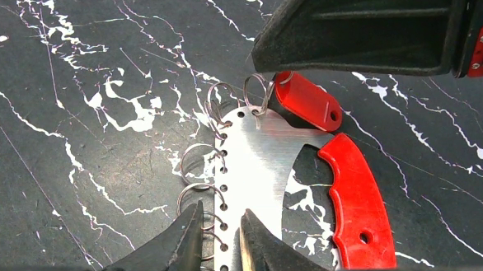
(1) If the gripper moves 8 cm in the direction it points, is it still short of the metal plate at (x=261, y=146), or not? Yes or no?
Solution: no
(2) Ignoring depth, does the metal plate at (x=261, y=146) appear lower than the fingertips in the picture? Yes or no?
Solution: no
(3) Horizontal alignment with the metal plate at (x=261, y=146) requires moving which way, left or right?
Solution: right
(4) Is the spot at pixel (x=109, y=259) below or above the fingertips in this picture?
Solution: below
